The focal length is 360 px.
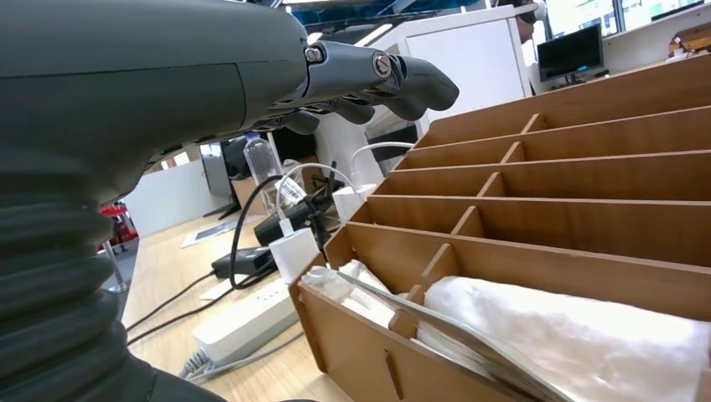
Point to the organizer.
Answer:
[586, 226]

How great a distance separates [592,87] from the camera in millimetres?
164
